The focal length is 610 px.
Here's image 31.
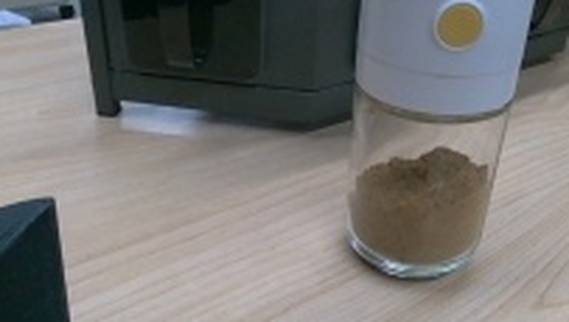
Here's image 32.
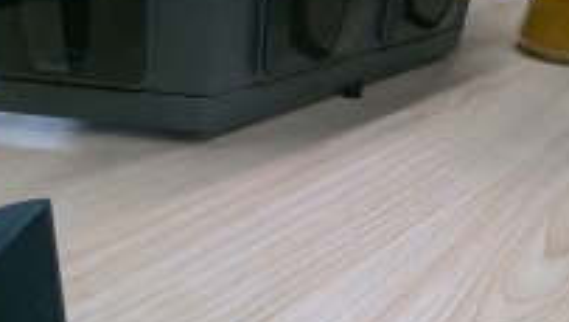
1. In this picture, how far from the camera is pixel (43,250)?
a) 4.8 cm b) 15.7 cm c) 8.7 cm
c) 8.7 cm
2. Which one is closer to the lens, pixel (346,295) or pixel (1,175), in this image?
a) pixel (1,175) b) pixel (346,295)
b) pixel (346,295)
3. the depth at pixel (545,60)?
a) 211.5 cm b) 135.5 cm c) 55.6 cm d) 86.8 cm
c) 55.6 cm
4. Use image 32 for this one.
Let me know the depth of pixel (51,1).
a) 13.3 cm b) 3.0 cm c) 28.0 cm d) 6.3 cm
c) 28.0 cm
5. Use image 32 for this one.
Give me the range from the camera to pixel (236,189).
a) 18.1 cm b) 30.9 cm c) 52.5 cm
b) 30.9 cm
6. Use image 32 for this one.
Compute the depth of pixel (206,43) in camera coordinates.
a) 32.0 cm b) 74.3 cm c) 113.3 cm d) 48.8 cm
a) 32.0 cm
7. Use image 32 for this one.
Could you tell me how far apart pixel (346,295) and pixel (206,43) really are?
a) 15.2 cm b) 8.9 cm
a) 15.2 cm
